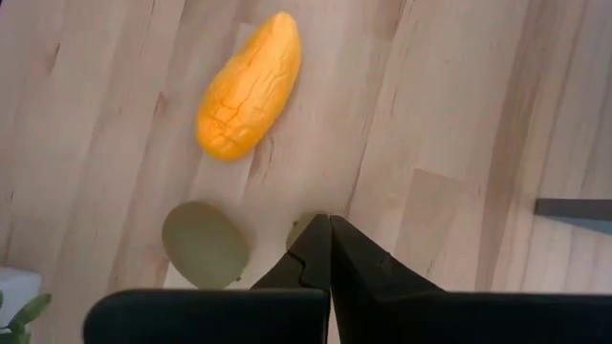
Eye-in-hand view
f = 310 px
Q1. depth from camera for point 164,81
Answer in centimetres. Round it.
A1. Close to 27 centimetres.

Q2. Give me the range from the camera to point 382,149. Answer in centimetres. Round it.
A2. That's 27 centimetres.

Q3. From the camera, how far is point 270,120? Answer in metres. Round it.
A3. About 0.24 metres from the camera.

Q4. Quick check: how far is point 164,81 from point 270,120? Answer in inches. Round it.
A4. Estimated: 4 inches.

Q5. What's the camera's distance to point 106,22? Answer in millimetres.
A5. Depth: 267 millimetres.

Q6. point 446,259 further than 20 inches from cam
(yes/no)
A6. no

